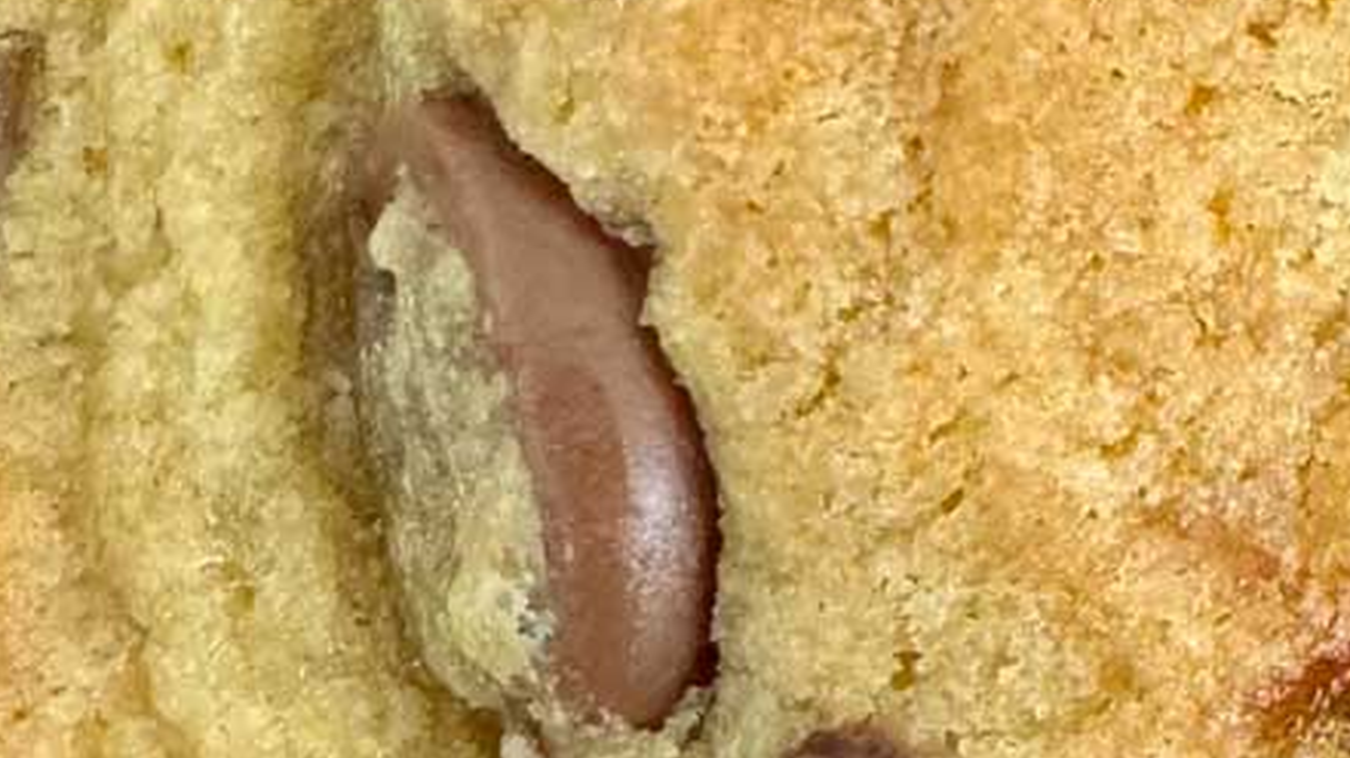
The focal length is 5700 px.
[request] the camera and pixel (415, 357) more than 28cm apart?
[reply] no
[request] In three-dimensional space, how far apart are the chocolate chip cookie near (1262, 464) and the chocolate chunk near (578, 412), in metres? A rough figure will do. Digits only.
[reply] 0.02
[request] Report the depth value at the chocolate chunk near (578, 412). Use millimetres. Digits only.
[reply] 144
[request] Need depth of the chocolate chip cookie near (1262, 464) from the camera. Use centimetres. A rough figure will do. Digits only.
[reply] 14
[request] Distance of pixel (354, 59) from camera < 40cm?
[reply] yes
